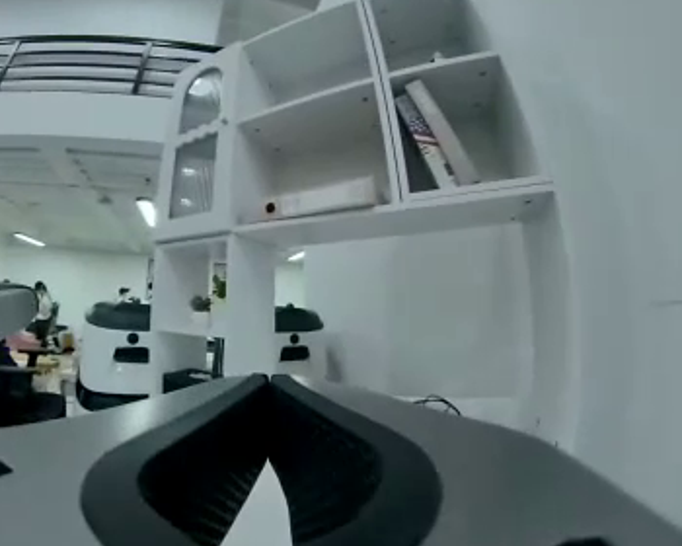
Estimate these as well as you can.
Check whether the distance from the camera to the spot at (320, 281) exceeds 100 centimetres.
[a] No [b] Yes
b
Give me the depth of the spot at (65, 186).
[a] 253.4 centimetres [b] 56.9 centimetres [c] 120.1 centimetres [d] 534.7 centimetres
a
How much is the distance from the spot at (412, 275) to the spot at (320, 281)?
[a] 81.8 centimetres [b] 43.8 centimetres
a
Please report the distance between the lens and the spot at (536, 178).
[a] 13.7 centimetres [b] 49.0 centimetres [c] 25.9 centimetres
b
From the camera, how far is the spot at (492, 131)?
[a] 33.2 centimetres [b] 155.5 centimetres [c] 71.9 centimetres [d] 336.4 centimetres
c
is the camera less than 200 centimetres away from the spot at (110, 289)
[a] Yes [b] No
b
